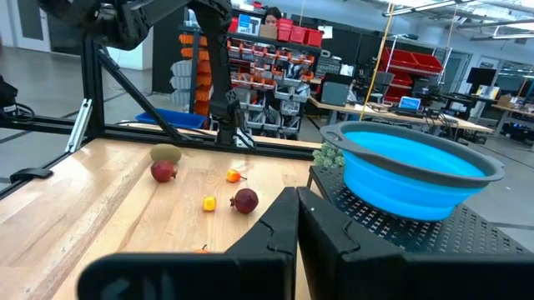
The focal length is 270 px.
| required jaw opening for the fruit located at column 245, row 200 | 0.048 m |
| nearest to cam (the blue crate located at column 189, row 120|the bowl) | The bowl |
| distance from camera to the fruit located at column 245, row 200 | 0.517 m |
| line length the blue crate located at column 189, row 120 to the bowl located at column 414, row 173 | 2.479 m |
